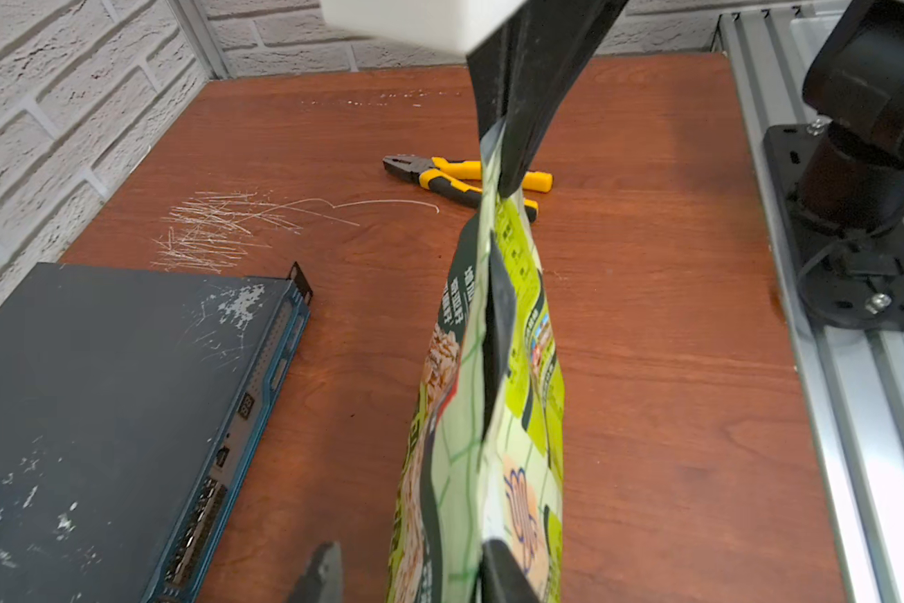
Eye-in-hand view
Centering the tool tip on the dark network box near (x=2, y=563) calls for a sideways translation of 25.5cm to the left.
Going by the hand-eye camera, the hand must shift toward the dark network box down.
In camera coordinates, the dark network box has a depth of 28.7cm.
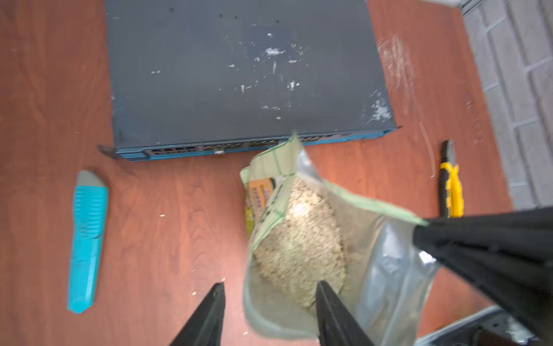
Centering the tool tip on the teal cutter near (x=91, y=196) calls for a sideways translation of 22.9cm to the left.
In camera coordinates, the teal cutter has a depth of 24.4cm.
